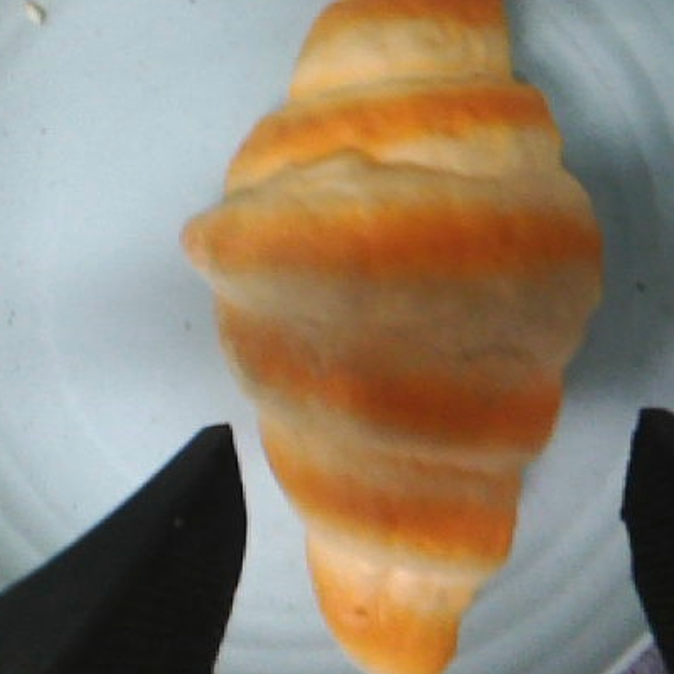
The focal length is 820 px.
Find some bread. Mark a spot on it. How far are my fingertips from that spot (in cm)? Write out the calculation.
Where the fingertips would meet: pixel (446, 479), depth ≈ 11.7 cm
Bread: pixel (398, 248), depth ≈ 14.1 cm
Forward = object depth - fingertip depth = 14.1 - 11.7 = 2.4 cm
Right of the fingertips ≈ -0.8 cm
Down from the fingertips ≈ -3.3 cm
Straight-line distance = sqrt(forward^2 + right^2 + down^2) = sqrt(2.4^2 + (-0.8)^2 + (-3.3)^2) = 4.2 cm
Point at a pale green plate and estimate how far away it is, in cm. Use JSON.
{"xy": [61, 142], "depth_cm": 17.6}
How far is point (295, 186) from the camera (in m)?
0.146
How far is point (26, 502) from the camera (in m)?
0.176
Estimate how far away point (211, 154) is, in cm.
18.1
